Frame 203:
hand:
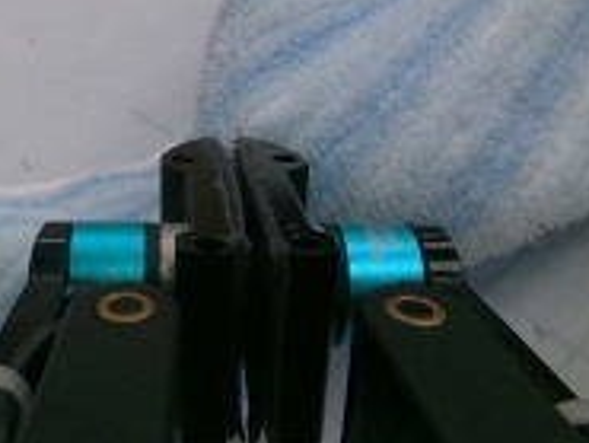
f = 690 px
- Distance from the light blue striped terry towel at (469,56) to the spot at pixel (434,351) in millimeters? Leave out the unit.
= 115
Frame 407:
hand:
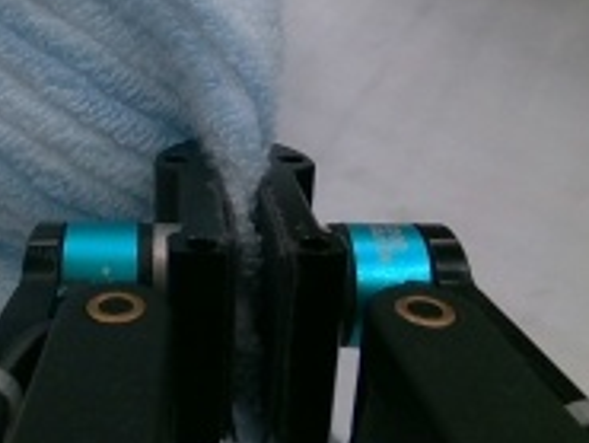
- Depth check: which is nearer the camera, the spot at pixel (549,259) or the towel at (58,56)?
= towel at (58,56)
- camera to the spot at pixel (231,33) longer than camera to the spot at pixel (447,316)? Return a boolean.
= true
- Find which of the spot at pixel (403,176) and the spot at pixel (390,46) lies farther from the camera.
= spot at pixel (390,46)
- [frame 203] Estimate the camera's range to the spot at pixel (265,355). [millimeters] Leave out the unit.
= 85
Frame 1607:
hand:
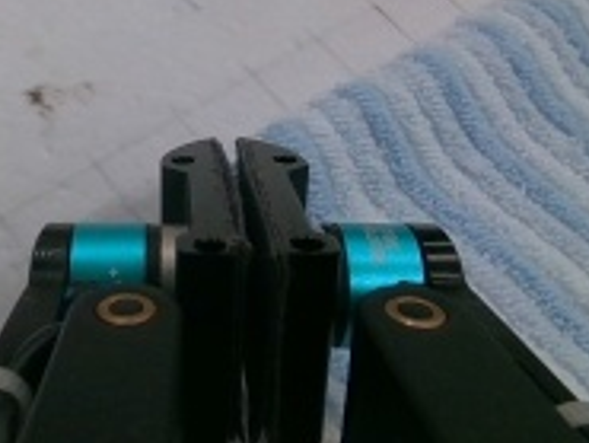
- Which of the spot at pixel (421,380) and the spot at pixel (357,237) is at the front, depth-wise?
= spot at pixel (421,380)
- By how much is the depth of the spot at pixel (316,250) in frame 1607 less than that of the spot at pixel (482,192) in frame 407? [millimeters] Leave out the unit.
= 151
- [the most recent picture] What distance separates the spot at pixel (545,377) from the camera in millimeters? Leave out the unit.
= 74
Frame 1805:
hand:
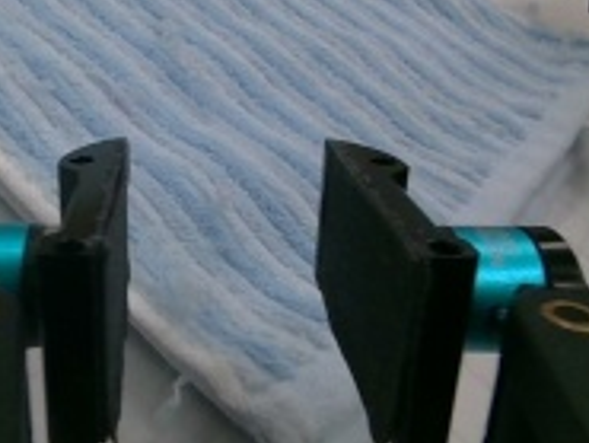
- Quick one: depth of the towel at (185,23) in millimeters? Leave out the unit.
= 229
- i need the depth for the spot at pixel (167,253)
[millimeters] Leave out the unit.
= 157
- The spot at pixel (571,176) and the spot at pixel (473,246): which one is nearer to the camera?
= spot at pixel (473,246)
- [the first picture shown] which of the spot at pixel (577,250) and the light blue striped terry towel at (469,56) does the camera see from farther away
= spot at pixel (577,250)
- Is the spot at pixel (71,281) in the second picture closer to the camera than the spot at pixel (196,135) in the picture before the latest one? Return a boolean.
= true
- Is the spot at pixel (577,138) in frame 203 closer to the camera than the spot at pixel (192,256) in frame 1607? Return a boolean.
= false
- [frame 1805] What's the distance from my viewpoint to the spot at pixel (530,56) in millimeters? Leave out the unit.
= 327
